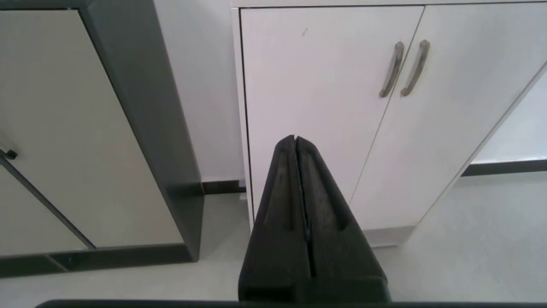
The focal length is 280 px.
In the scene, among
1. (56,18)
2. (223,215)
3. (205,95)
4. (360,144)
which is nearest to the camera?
(56,18)

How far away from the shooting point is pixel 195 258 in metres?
0.814

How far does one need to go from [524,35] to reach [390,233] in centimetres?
59.0

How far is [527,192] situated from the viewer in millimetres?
1034

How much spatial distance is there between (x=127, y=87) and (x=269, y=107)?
0.705 feet

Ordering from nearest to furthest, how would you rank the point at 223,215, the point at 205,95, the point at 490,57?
the point at 490,57
the point at 205,95
the point at 223,215

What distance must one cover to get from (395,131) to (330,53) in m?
0.213

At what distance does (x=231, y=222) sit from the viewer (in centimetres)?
92.1

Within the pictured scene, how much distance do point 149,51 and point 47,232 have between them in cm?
47.8

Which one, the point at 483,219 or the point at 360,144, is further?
the point at 483,219

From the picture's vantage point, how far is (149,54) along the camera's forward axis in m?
0.514

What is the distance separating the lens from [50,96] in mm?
388

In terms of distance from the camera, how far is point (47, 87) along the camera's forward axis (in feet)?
1.239

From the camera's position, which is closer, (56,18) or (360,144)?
(56,18)

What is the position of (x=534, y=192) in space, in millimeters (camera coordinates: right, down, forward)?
(982, 128, 1034)

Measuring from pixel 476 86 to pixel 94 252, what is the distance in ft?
3.032

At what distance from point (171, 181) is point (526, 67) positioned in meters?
0.674

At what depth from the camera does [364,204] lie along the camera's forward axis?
26.77 inches

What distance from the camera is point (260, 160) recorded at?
1.717 feet

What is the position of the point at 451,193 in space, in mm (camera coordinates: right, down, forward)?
(660, 132, 1019)

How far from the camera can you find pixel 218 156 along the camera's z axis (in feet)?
2.868

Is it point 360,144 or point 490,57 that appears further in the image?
point 360,144

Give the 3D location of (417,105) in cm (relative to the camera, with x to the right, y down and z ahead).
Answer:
(24.4, -8.8, 46.6)
